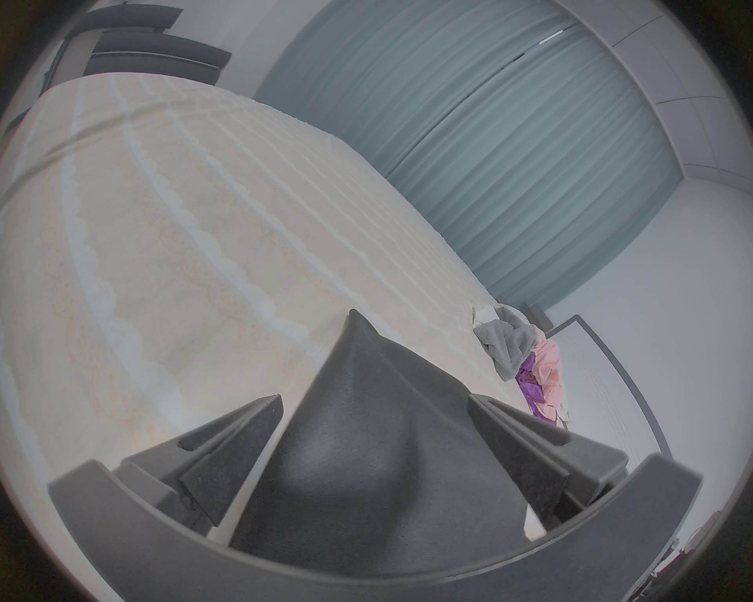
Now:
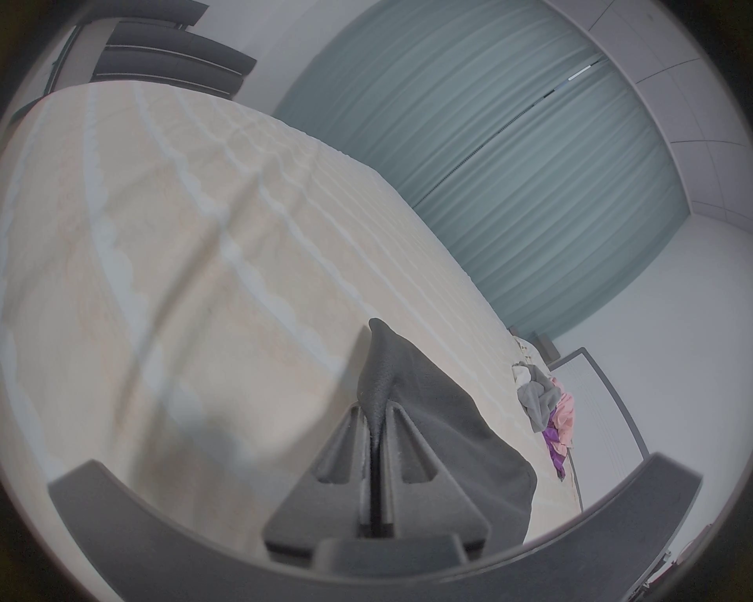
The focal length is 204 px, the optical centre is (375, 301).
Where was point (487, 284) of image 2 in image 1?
[469, 250]
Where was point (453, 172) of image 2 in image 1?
[426, 137]
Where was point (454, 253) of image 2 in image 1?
[432, 219]
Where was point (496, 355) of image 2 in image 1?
[445, 284]
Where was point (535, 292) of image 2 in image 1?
[522, 258]
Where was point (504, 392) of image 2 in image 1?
[438, 307]
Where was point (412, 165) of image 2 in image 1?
[384, 135]
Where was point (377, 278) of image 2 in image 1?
[244, 153]
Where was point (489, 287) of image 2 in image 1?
[472, 254]
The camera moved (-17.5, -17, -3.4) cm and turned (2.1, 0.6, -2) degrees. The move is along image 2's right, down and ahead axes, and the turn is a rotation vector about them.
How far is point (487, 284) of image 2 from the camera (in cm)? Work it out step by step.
Same point in image 1: (469, 250)
Lens distortion: too large to triangulate
Estimated depth ≈ 150.1 cm
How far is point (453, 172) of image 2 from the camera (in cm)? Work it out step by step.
Same point in image 1: (426, 137)
Lens distortion: too large to triangulate
Estimated depth ≈ 124.4 cm
